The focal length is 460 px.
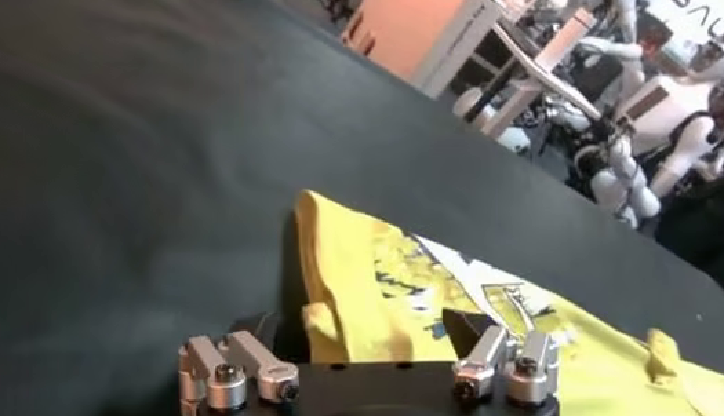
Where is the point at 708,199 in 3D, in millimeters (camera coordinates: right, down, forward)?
(2218, -57, 2967)

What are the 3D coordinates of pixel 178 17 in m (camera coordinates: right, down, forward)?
(-0.153, -0.159, 0.371)

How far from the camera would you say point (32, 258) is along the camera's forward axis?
0.581 ft

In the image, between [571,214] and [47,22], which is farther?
[571,214]

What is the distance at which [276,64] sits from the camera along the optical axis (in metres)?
0.42

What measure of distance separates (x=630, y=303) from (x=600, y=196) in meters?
1.75

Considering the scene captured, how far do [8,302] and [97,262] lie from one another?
0.120 ft

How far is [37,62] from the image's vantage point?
0.25 m

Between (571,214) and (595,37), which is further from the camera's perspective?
(595,37)

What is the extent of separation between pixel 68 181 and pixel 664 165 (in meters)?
2.20

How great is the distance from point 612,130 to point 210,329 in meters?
1.88

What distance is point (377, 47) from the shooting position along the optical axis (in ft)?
4.90

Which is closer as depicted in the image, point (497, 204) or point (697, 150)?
point (497, 204)

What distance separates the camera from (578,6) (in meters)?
2.69

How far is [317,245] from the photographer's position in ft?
0.82

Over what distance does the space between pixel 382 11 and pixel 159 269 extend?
4.924ft

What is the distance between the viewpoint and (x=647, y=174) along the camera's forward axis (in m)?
2.01

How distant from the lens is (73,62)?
265 millimetres

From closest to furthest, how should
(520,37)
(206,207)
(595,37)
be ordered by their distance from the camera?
1. (206,207)
2. (520,37)
3. (595,37)

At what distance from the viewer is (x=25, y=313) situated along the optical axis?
0.534 feet

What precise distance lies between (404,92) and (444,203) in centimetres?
19.3

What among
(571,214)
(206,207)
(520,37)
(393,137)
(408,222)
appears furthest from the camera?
(520,37)

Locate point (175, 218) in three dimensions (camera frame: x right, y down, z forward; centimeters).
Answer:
(-9.8, 0.5, 23.4)
